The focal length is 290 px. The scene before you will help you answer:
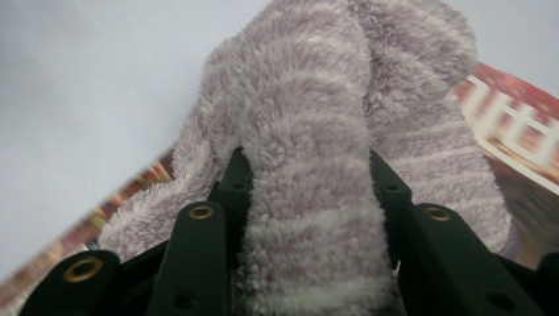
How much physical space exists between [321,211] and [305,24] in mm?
55

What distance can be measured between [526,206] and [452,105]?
60 mm

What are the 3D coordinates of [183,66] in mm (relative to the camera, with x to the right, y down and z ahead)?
(-50, -49, 151)

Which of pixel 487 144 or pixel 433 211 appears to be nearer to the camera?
pixel 433 211

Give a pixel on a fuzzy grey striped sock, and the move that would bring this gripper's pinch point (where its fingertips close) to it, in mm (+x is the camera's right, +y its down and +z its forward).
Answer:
(310, 163), offset (-1, -7, -45)

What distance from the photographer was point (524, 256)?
10.9 cm

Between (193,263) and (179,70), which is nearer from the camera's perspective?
(193,263)

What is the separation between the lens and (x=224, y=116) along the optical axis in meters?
0.09

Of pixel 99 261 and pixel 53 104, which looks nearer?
pixel 99 261

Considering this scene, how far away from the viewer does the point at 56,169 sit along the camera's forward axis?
0.12 m

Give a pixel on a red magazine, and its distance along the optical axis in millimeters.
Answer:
(521, 125), 141 millimeters

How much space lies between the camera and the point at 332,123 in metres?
0.07

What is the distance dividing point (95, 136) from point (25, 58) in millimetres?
63

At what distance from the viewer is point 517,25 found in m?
0.19

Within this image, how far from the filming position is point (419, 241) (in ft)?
0.20

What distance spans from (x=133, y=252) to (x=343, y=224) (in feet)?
0.19

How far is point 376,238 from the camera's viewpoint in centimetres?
6.5

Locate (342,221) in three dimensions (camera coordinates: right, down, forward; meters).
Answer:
(0.014, 0.014, 0.062)

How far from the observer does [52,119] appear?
13.1cm
